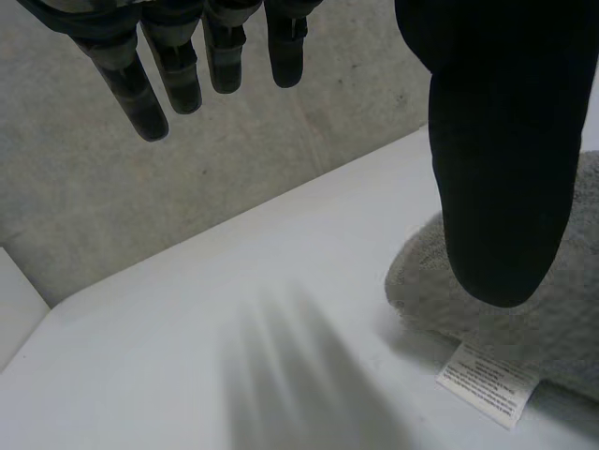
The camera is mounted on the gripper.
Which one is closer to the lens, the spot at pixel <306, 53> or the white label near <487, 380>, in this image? the white label near <487, 380>
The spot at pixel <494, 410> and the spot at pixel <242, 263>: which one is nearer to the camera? the spot at pixel <494, 410>
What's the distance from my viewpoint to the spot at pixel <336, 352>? 25.3 centimeters
